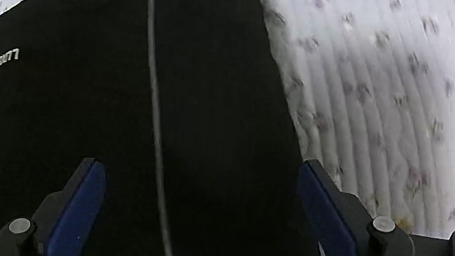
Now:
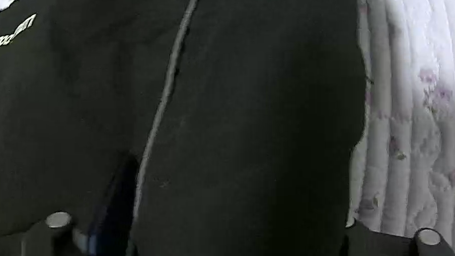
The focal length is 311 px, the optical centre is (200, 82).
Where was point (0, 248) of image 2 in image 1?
on the gripper
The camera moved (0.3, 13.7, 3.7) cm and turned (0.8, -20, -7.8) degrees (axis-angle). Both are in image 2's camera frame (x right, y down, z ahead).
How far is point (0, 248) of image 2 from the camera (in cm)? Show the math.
Match in image 1: it moves with the camera, so can't triangulate
Depth by eye: about 6.5 cm
